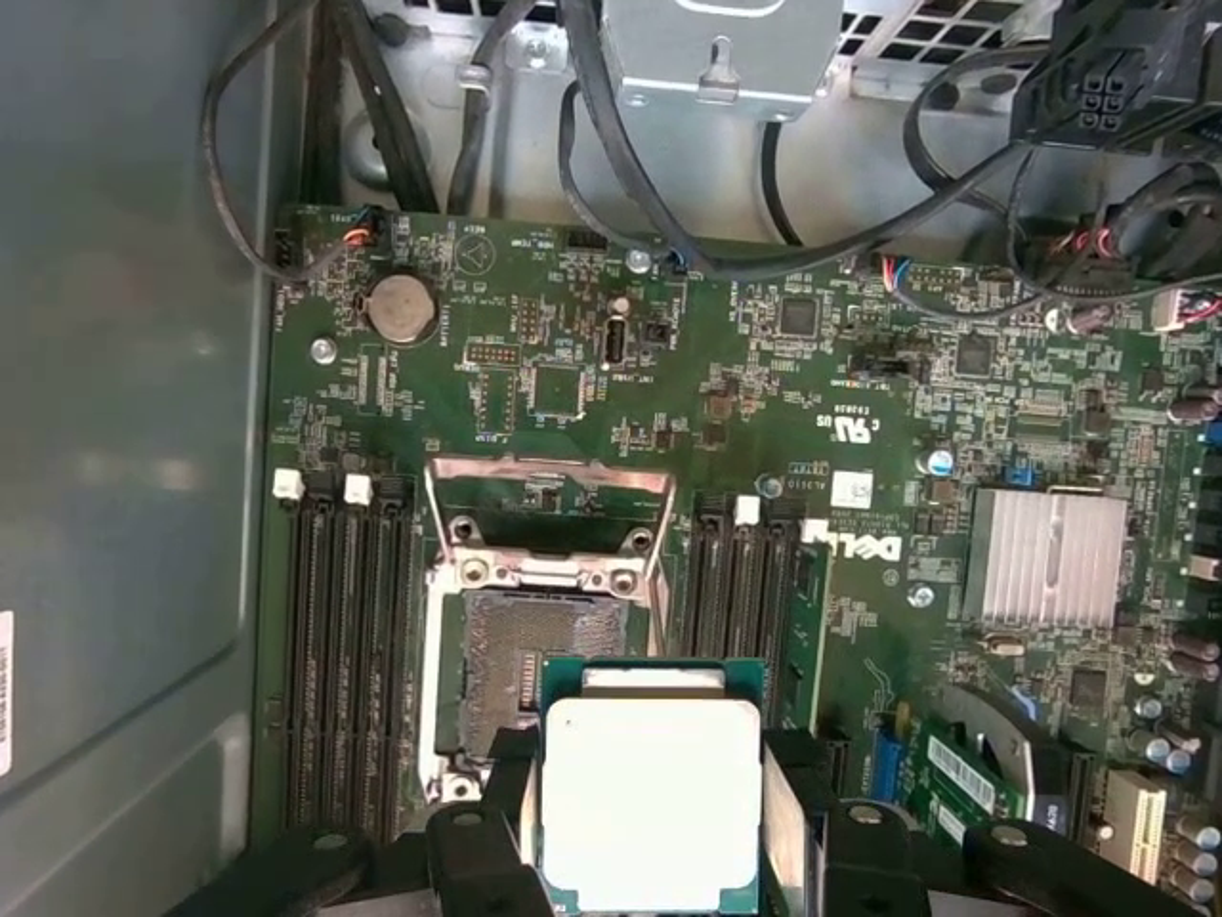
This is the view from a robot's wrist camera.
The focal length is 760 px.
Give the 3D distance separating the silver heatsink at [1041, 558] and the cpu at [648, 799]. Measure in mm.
165 mm

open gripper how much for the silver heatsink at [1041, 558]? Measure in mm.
47 mm wide.

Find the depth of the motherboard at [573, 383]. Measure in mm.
About 240 mm.

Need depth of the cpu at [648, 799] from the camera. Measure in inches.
Approximately 5.7 in.

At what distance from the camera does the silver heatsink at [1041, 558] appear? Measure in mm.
That's 239 mm.

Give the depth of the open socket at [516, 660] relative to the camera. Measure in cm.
I'd say 24.1 cm.

